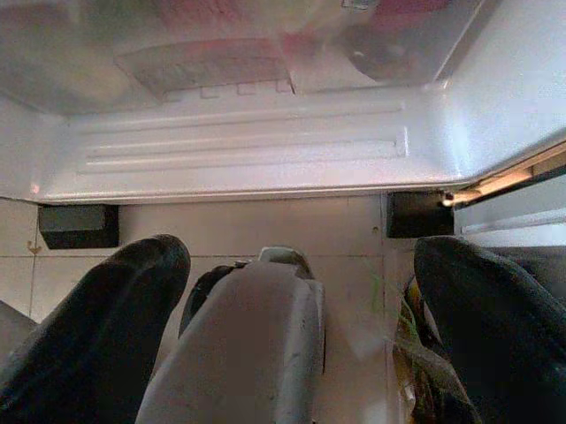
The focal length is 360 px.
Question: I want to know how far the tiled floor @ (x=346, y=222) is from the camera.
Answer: The depth of the tiled floor @ (x=346, y=222) is 19.8 in.

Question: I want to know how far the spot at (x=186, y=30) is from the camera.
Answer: The depth of the spot at (x=186, y=30) is 12.2 in.

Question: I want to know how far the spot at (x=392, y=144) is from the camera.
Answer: The depth of the spot at (x=392, y=144) is 16.0 in.

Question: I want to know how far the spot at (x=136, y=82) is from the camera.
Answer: The depth of the spot at (x=136, y=82) is 16.1 in.

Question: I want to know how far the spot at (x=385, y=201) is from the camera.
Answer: The depth of the spot at (x=385, y=201) is 19.4 in.

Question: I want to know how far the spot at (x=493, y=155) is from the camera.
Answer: The depth of the spot at (x=493, y=155) is 14.4 in.

